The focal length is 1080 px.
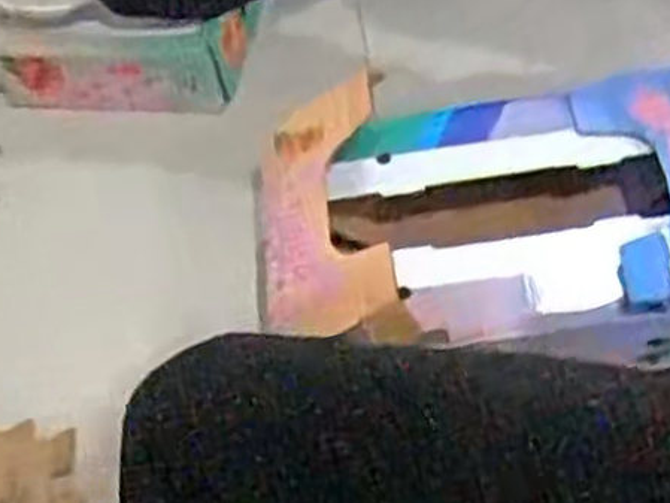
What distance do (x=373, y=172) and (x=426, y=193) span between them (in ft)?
0.16

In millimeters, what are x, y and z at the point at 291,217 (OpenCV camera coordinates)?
(-38, -30, 957)

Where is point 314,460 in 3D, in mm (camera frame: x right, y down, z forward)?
(-11, 106, 549)

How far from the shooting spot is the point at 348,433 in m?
0.55

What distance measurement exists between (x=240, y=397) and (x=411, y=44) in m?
0.75

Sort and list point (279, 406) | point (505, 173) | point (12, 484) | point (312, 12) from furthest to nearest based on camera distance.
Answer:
1. point (312, 12)
2. point (505, 173)
3. point (12, 484)
4. point (279, 406)

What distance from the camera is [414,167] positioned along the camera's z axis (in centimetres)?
95.7

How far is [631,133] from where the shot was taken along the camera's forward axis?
0.94 meters

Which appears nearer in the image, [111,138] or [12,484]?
[12,484]

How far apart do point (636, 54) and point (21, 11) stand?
0.69 m

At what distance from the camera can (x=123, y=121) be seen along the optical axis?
1186 millimetres

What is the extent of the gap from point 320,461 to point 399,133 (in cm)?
47.8

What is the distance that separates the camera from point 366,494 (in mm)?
544

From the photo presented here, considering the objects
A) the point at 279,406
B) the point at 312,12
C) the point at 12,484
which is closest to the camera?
the point at 279,406

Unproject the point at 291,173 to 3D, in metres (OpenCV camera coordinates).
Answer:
(-0.038, -0.069, 0.965)

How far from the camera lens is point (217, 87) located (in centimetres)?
117.7

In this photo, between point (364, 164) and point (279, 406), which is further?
point (364, 164)

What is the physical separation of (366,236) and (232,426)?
46.5cm

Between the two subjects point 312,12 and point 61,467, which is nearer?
point 61,467

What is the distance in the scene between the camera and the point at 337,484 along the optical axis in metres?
0.55

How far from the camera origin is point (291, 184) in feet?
3.17

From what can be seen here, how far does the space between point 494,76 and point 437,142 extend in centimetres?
27.4

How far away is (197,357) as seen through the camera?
551 mm
